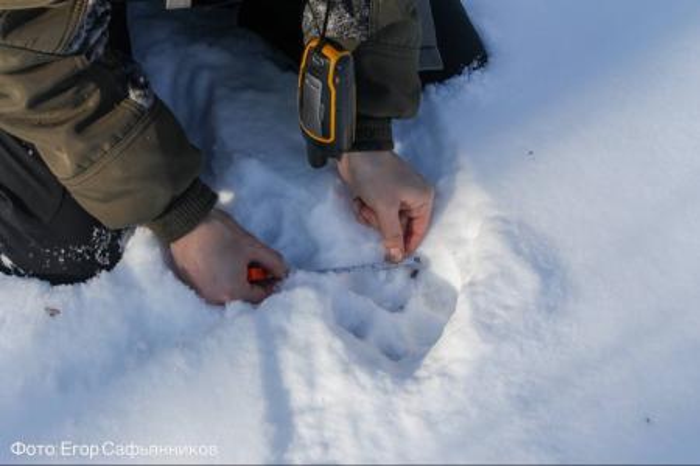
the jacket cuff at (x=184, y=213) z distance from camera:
135.0 cm
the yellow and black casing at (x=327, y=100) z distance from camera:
133.7 cm
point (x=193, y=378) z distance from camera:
129.9 cm
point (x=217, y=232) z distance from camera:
136.5 cm
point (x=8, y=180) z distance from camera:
136.8 cm
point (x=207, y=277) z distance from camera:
136.4 cm
